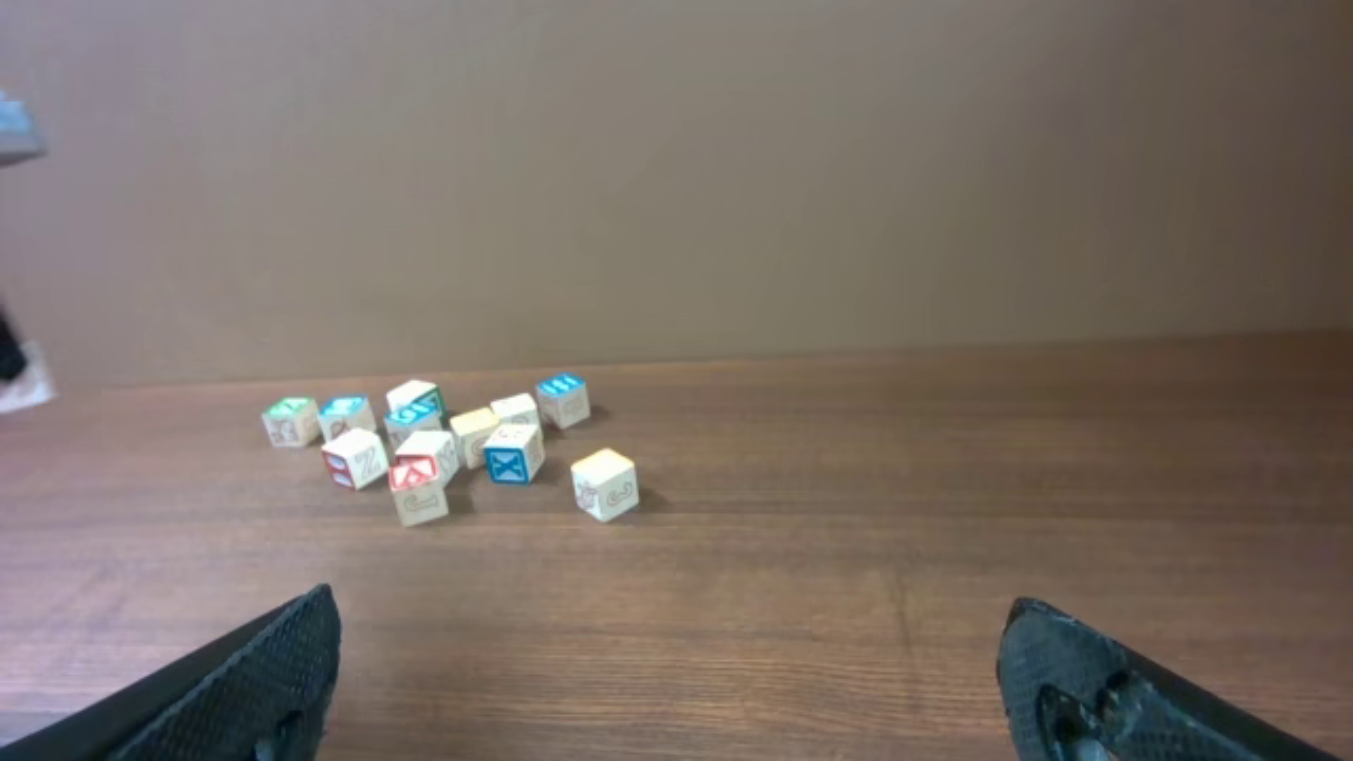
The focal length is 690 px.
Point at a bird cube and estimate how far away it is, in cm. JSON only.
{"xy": [514, 447], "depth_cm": 45.7}
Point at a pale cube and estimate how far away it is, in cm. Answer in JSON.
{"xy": [472, 425], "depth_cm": 48.6}
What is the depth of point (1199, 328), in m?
0.580
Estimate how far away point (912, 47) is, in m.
0.505
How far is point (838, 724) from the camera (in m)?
0.282
